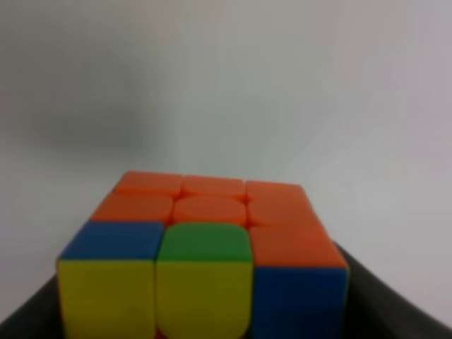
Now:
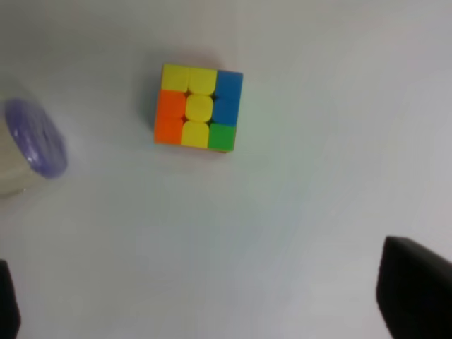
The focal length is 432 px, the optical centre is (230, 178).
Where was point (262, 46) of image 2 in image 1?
[99, 26]
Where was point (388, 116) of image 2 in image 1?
[308, 71]
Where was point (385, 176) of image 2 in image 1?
[325, 151]
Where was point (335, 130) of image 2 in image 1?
[242, 112]
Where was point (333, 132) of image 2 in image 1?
[241, 115]
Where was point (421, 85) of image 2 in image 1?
[344, 13]
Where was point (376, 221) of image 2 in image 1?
[330, 210]
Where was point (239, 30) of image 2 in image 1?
[57, 11]
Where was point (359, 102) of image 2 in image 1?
[264, 63]
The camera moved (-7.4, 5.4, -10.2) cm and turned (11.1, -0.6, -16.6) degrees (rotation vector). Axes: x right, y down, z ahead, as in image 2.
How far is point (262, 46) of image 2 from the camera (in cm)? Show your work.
In image 1: (99, 26)
Lens distortion: small
Corrected for the turn = (99, 26) rotated by (-11.1, 0.6, 16.6) degrees = (145, 86)
Disparity in x = 145 - 262 = -117 px
Pixels from centre = 145 - 230 = -85 px
Depth = (focal length × move right - pixels from centre × move ahead) / disparity = (432 × (-7.4) - (-85) × (-10.2)) / (-117) = (-3196.8 - 867) / (-117) = -4063.8 / (-117) = 34.7 cm
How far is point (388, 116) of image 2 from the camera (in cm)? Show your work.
In image 1: (308, 71)
Lens distortion: small
Corrected for the turn = (308, 71) rotated by (-11.1, 0.6, 16.6) degrees = (326, 182)
Disparity in y = 182 - 116 = 66 px
Pixels from centre = 182 - 178 = 4 px
Depth = (focal length × move down - pixels from centre × move ahead) / disparity = (432 × 5.4 - 4 × (-10.2)) / 66 = (2332.8 - (-40.8)) / 66 = 2373.6 / 66 = 36.0 cm
